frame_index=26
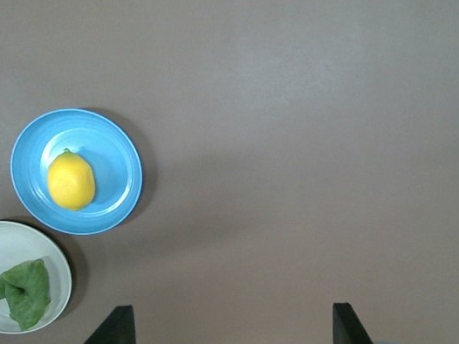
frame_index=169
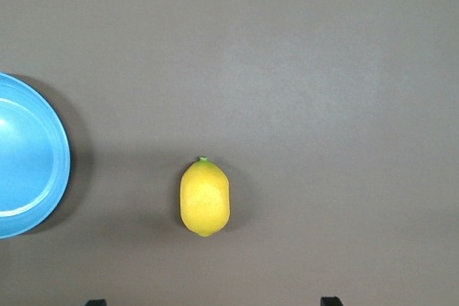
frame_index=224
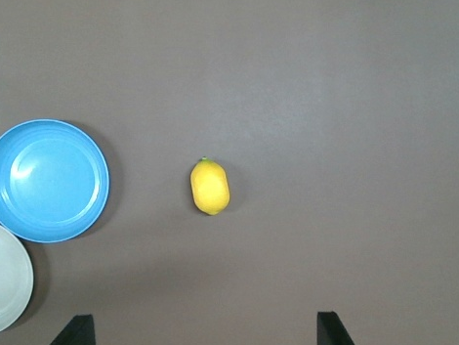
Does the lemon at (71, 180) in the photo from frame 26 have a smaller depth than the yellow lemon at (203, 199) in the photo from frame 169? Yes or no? no
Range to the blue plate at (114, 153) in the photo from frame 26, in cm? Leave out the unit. 53.3
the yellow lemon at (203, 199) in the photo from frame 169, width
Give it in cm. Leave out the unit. 5.9
